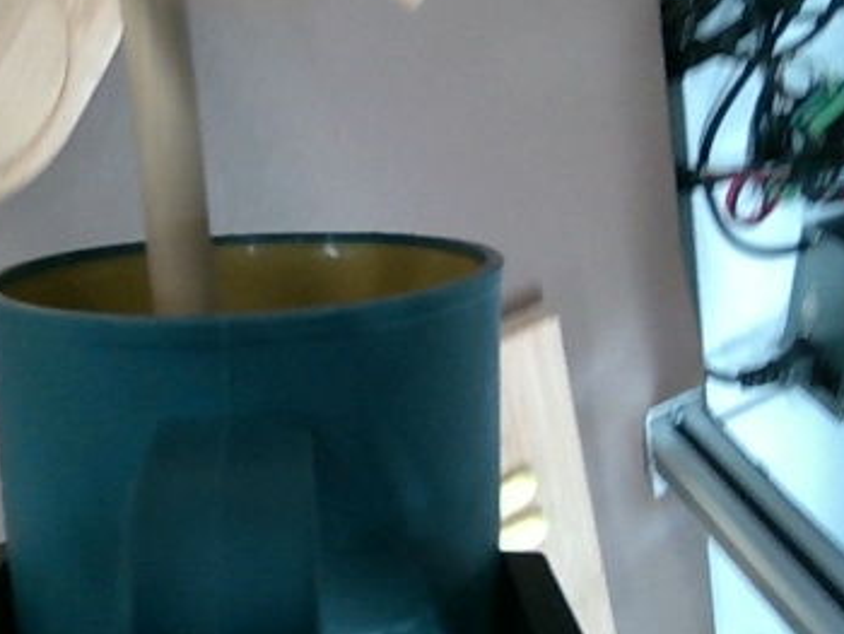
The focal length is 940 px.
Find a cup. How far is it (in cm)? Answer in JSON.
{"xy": [249, 485], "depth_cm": 9.8}
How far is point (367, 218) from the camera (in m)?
0.444
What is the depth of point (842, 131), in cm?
49.3
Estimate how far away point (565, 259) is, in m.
0.494
